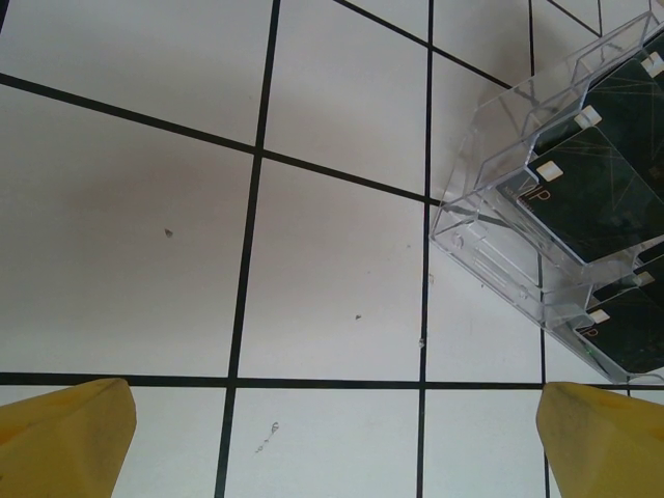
Could you work out the distance between point (356, 60) and point (608, 155) (cm)? Just the number.
Answer: 13.6
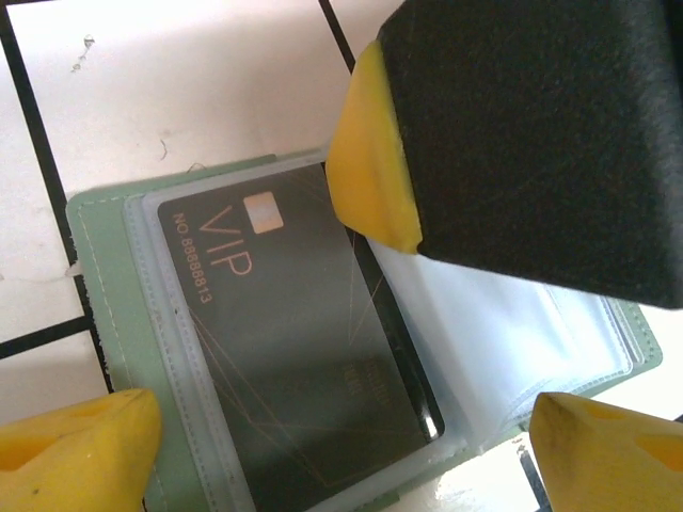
Could you work out the distance between point (311, 322) and point (377, 98) (cm)? Just the number.
Answer: 6.6
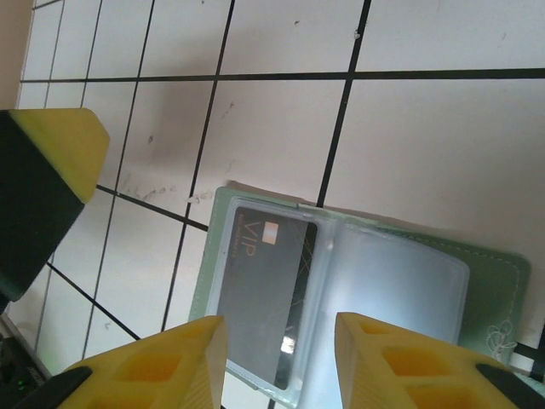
Could you work out the distance between point (53, 150) and point (415, 239) (cm)? Just the number.
Answer: 14.2
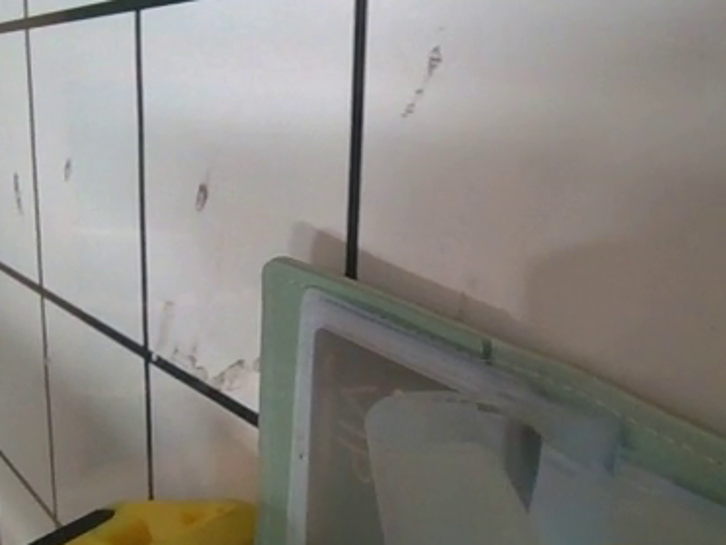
Could you work out the distance between point (330, 497) and point (47, 504) (cm)? Just the number.
Answer: 24.1
